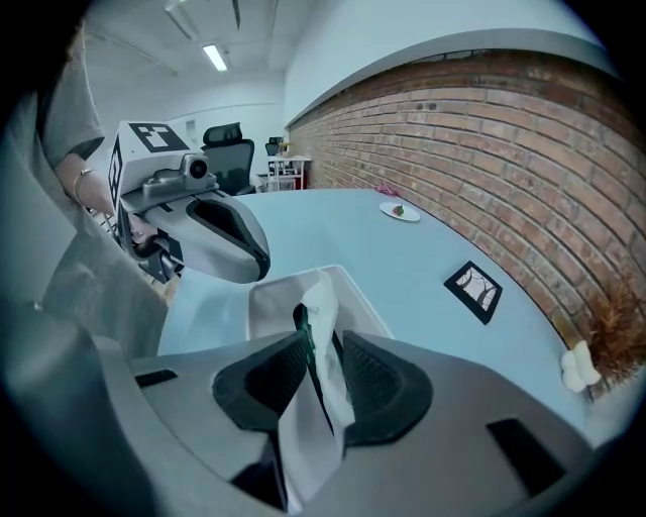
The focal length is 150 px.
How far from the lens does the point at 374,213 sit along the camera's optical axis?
1.619 feet

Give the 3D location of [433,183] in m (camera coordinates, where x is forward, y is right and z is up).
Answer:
(0.509, 0.437, 0.302)

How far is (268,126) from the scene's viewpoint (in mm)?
3013

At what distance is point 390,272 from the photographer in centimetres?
28.3

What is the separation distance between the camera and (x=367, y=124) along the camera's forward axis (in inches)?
30.20

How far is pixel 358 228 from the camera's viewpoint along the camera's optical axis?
403mm

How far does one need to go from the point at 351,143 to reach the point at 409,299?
3.900ft

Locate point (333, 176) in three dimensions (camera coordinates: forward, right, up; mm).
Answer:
(1381, 74, 793)

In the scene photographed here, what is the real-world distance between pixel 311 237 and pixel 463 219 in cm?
53.8

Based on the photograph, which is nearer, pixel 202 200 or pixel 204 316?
pixel 202 200

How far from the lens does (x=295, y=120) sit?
7.553ft

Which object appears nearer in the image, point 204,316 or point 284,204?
point 204,316

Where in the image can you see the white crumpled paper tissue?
(303, 444)

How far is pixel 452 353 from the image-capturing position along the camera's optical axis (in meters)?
0.160

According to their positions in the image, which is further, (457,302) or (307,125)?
(307,125)

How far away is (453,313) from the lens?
21.2 cm

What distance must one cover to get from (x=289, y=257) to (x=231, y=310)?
0.465ft

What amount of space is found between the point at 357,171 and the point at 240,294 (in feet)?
3.584
